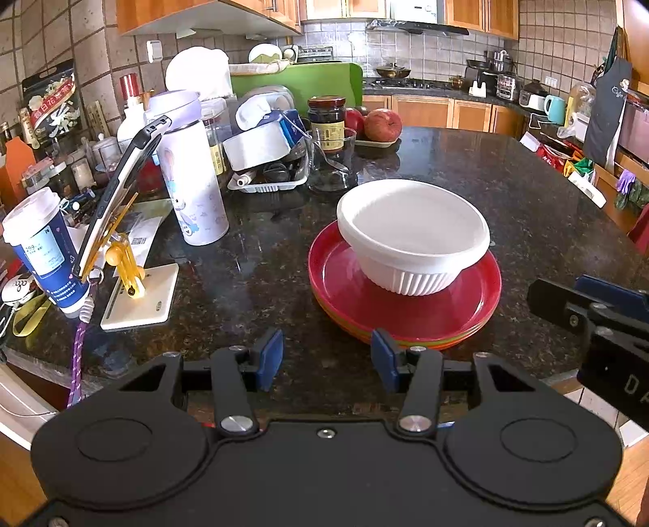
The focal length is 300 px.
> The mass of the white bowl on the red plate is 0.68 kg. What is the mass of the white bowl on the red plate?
0.68 kg
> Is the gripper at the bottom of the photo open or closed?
The gripper is open, with its two fingers spread apart.
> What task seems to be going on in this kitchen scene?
The robot seems to be stacking or unstacking dishes on the counter.
> How far does the camera sit from the dark granite counter at (x=260, y=276)? Tell me briefly.
318 mm or so.
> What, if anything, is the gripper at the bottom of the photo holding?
The gripper is not holding anything.
> Report the point-to-point distance between the jar at (x=327, y=122) and the spot at (x=122, y=251). Tell me briefly.
About 371 mm.
